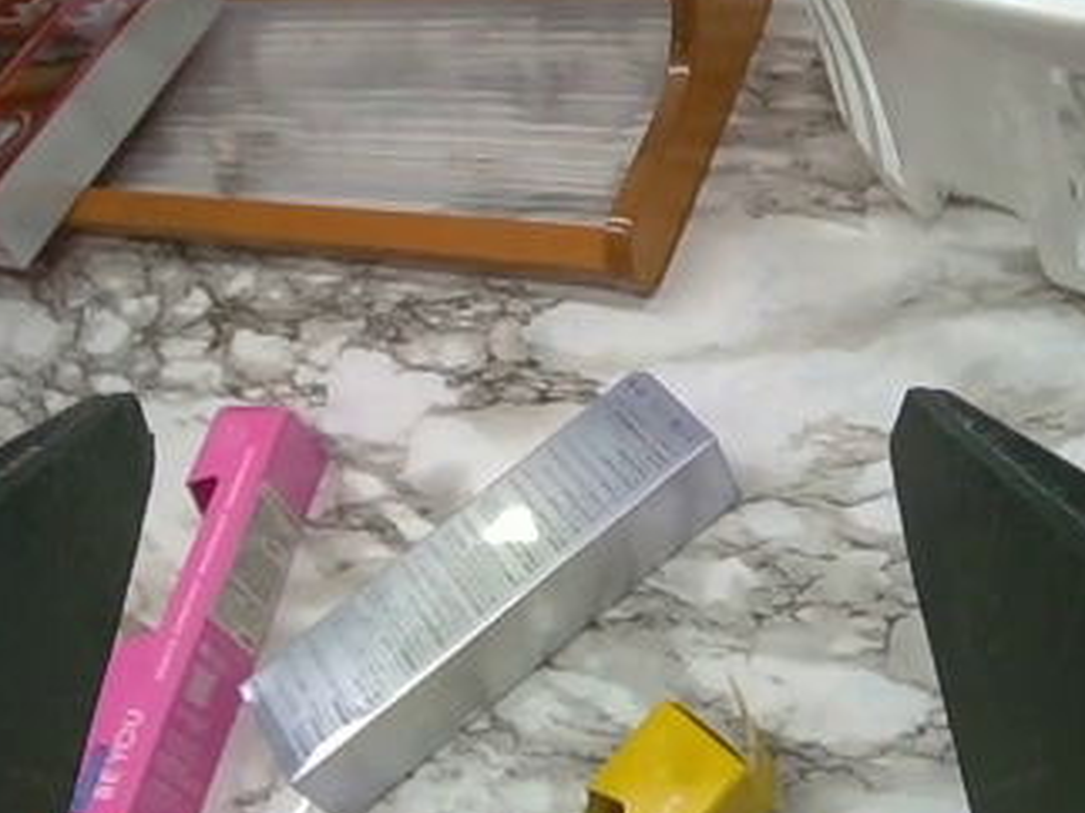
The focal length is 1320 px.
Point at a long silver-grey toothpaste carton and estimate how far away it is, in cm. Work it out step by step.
Position in the image: (411, 656)
Opposite edges: (284, 762), (695, 421)
Size in the image = √((695 - 284)² + (762 - 421)²) = 534 px
Actual size ≈ 16.5 cm
Depth = focal length × actual size / size in the image = 1320 × 16.5 / 534 = 40.8 cm
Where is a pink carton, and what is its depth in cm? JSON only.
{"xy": [172, 680], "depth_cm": 43.2}
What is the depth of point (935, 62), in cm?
39.0
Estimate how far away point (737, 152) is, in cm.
55.7
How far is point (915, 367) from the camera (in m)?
0.46
